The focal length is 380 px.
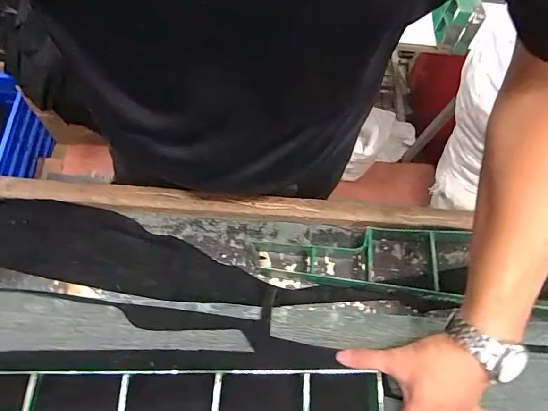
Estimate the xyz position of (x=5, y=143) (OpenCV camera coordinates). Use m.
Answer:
(-0.935, -0.211, 1.272)

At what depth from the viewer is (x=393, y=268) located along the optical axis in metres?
0.495

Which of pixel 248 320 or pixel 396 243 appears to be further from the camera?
pixel 396 243

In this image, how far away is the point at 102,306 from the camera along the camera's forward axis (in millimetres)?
401

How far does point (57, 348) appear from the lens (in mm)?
372

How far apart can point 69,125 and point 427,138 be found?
4.448 ft

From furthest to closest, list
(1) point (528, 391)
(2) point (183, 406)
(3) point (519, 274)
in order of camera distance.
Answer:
(1) point (528, 391) > (2) point (183, 406) > (3) point (519, 274)

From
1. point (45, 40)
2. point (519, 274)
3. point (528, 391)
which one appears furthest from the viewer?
point (45, 40)

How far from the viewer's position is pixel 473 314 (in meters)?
0.341

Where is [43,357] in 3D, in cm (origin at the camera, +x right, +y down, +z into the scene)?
(-23.9, 15.8, 36.4)

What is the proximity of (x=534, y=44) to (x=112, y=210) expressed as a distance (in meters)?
0.438

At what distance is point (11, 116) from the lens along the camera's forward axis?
1.300 m

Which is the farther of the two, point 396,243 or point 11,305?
point 396,243

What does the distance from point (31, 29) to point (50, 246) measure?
3.865ft

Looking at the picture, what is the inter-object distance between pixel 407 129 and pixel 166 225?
135.2 cm

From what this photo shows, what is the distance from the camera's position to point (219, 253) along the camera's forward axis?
46.7 centimetres

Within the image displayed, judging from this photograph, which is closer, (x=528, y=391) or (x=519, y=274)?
(x=519, y=274)

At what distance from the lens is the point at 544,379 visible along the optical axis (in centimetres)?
42.7

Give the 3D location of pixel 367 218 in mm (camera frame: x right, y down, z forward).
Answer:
(118, 19, 489)

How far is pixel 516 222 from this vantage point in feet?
1.100

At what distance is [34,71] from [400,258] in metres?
1.312

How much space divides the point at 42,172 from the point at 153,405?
138.9cm

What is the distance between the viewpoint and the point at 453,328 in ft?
1.162
